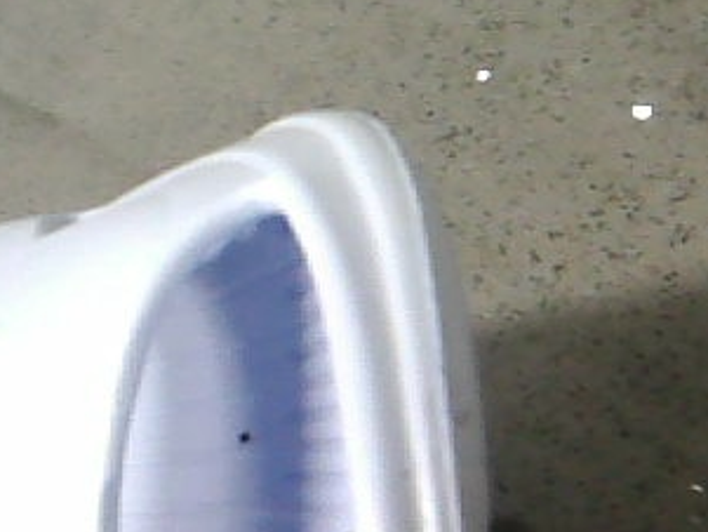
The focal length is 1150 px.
* **range to the spot at pixel (553,184):** 0.343 meters
* **the spot at pixel (306,307) distance to camera:** 0.149 meters
* **the spot at pixel (702,151) depth:** 0.309 meters
* **further back: the spot at pixel (342,276) or the spot at pixel (417,15):** The spot at pixel (417,15)
